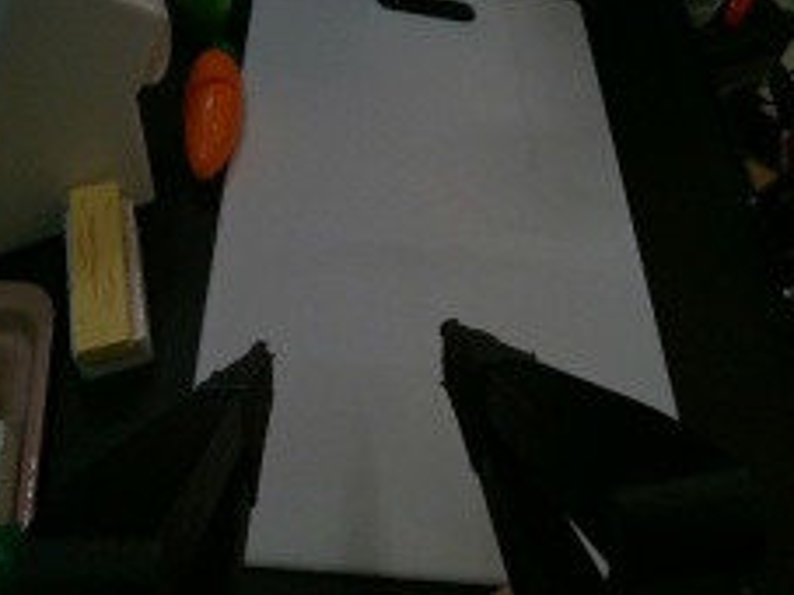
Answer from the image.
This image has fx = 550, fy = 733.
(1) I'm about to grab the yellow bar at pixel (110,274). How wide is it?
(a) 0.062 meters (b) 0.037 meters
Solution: b
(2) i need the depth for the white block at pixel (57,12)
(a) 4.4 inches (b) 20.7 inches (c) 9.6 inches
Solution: c
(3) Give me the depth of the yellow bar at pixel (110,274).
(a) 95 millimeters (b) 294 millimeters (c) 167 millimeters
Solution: b
